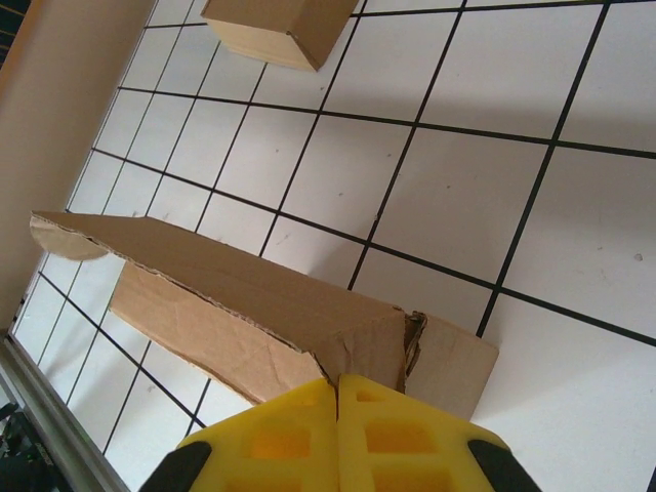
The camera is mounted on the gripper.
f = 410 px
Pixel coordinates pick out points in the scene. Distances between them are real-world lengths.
Q1. Distance, the spot at pixel (592, 345) to the spot at pixel (584, 302)?
A1. 24 millimeters

Q2. What's the z-distance of the spot at pixel (95, 402) from the camera?
(a) 121 millimeters (b) 446 millimeters (c) 232 millimeters
A2. (b) 446 millimeters

Q3. If I'm looking through this camera, how far away is the spot at pixel (146, 407)?
(a) 187 millimeters (b) 401 millimeters
A3. (b) 401 millimeters

Q4. How far apart are the spot at pixel (607, 135) and the spot at pixel (59, 202) in real space, point to point?
(a) 242 millimeters (b) 492 millimeters (c) 345 millimeters (d) 702 millimeters
A4. (d) 702 millimeters

Q5. Which is closer to where the photo was taken from, the spot at pixel (607, 135) or the spot at pixel (478, 39)?
(a) the spot at pixel (607, 135) (b) the spot at pixel (478, 39)
A5. (a) the spot at pixel (607, 135)

Q6. Straight-line distance, the spot at pixel (478, 39) to the spot at pixel (146, 407)?
(a) 297 millimeters (b) 443 millimeters
A6. (b) 443 millimeters

